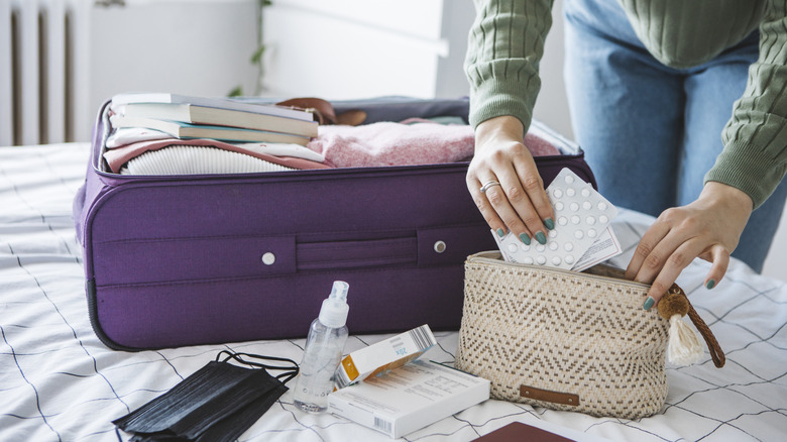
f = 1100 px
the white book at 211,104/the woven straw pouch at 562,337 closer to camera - The woven straw pouch.
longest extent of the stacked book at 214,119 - 26 centimeters.
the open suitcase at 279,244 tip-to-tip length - 61 centimeters.
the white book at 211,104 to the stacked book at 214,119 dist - 2 centimeters.
